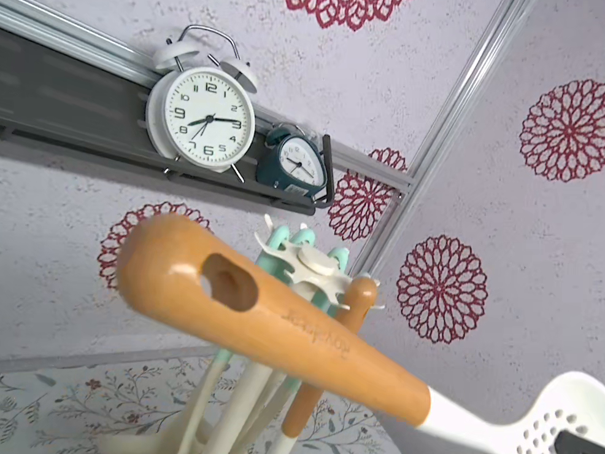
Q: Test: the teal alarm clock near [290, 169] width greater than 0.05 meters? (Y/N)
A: Y
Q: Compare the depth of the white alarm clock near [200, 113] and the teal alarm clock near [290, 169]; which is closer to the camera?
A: white alarm clock
